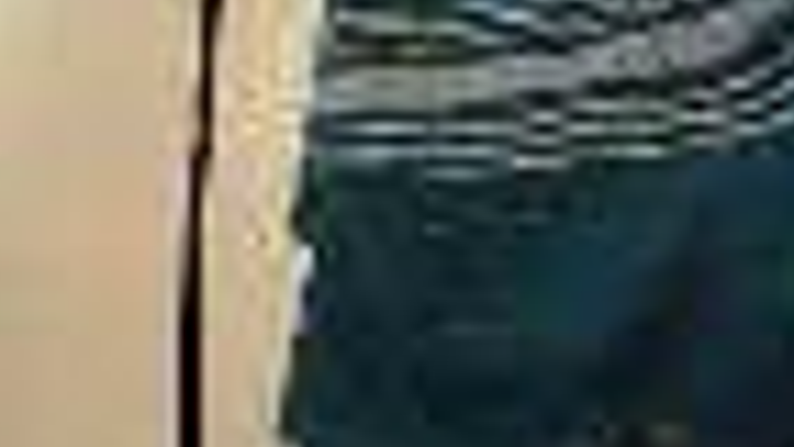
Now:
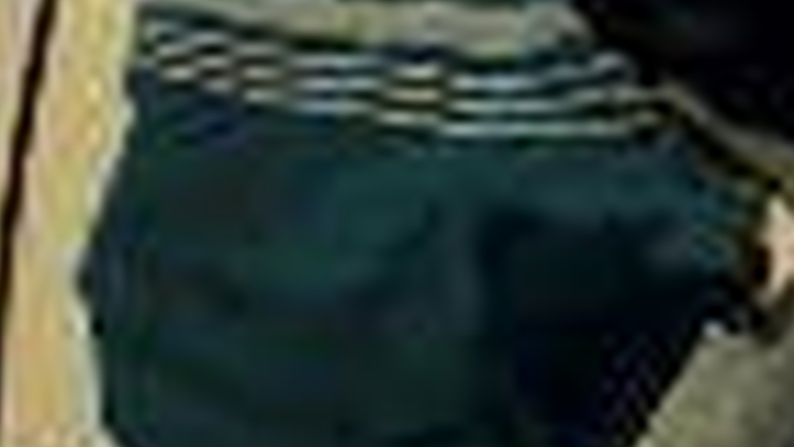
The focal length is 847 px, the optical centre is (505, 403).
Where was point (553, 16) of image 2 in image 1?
[757, 6]
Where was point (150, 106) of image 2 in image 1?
[335, 223]
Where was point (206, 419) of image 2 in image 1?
out of view
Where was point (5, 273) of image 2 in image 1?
out of view
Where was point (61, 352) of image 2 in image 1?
out of view
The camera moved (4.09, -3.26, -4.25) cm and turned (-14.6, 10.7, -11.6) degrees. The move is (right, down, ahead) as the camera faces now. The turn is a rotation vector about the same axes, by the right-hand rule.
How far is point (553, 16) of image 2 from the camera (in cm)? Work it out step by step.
Same point in image 1: (757, 6)
Lens distortion: too large to triangulate
Depth ≈ 22.7 cm
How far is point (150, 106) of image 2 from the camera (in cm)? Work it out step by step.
Same point in image 1: (335, 223)
Lens distortion: too large to triangulate
Depth ≈ 27.1 cm
